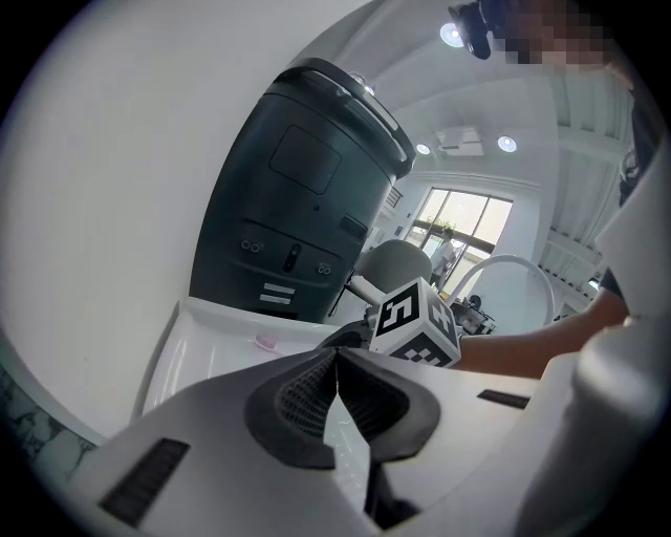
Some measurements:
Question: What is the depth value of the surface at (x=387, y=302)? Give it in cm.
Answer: 17.8 centimetres

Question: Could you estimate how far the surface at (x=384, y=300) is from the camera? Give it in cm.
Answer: 18.8 centimetres

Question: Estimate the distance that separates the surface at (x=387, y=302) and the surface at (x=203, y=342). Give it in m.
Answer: 0.233 metres

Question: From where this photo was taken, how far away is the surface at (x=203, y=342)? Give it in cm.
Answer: 15.5 centimetres

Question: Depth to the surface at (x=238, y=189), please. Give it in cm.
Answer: 30.6 centimetres

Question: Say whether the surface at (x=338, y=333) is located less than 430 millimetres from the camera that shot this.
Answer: yes

